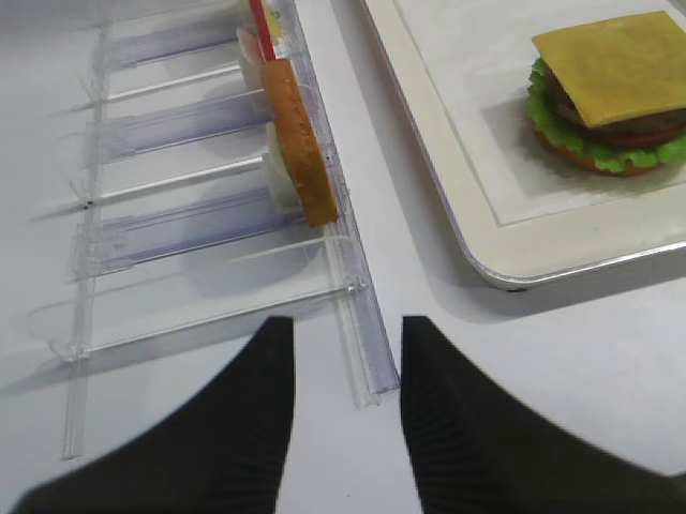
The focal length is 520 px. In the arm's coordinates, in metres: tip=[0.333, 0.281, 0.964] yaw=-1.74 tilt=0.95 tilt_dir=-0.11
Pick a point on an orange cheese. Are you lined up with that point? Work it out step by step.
Orange cheese: at (616, 66)
Spot straight below the gripper: (373, 472)
Error right in the picture ≈ 0.156 m
Error up in the picture ≈ 0.215 m
Picture right, in the arm's axes = (cos(yaw), sin(yaw)) = (cos(-1.74), sin(-1.74)) = (-0.168, -0.986)
Picture up, in the arm's axes = (-sin(yaw), cos(yaw)) = (0.986, -0.168)
Move = error right × picture right + error up × picture up = 0.156 × (-0.168, -0.986) + 0.215 × (0.986, -0.168) = (0.186, -0.190) m
New position = tip + move = (0.333, 0.281) + (0.186, -0.190) = (0.519, 0.091) m
Distance to move = √(0.186² + (-0.190)²) = 0.266 m
Lined up (within 0.02 m)? 0.266 ≥ 0.02, so no
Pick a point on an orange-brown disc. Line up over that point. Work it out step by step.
Orange-brown disc: at (301, 150)
Spot straight below the gripper: (373, 472)
Error right in the picture ≈ -0.029 m
Error up in the picture ≈ 0.137 m
Picture right, in the arm's axes = (cos(yaw), sin(yaw)) = (cos(-1.74), sin(-1.74)) = (-0.168, -0.986)
Picture up, in the arm's axes = (-sin(yaw), cos(yaw)) = (0.986, -0.168)
Move = error right × picture right + error up × picture up = -0.029 × (-0.168, -0.986) + 0.137 × (0.986, -0.168) = (0.140, 0.006) m
New position = tip + move = (0.333, 0.281) + (0.140, 0.006) = (0.473, 0.287) m
Distance to move = √(0.140² + 0.006²) = 0.140 m
Lined up to begin with (within 0.02 m)? 0.140 ≥ 0.02, so no
